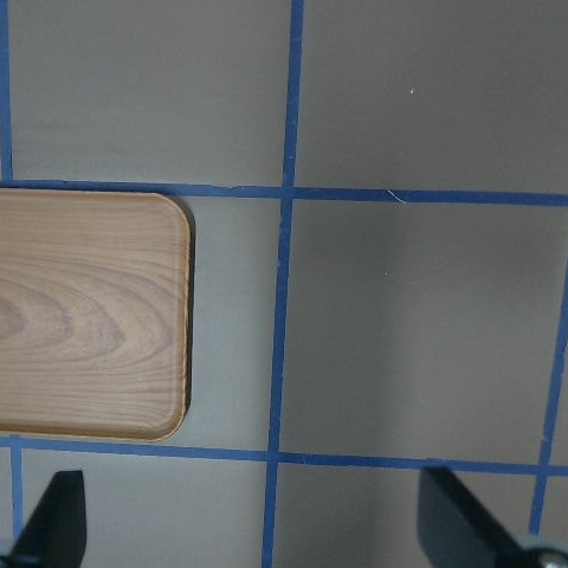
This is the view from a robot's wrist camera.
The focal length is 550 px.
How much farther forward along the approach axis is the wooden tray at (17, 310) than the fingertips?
33.4 centimetres

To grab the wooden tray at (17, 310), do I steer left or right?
Left

